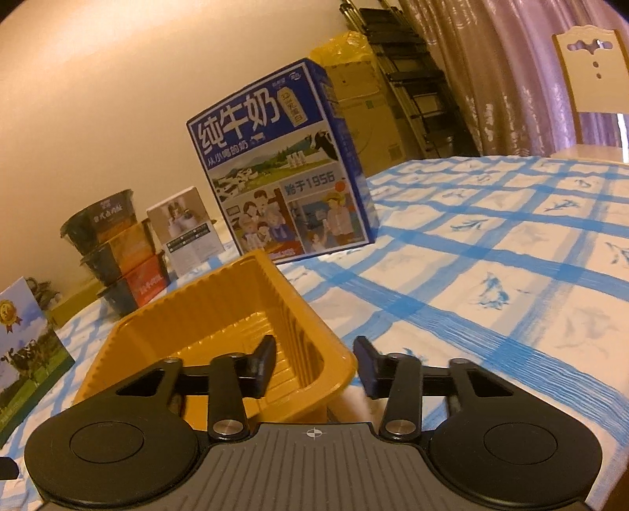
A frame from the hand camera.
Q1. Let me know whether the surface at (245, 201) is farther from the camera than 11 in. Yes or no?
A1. Yes.

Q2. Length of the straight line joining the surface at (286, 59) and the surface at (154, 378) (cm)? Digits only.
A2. 151.2

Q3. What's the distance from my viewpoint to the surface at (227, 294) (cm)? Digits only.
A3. 32.0

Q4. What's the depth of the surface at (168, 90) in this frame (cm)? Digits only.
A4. 98.9

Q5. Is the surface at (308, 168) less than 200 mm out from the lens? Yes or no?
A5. No.

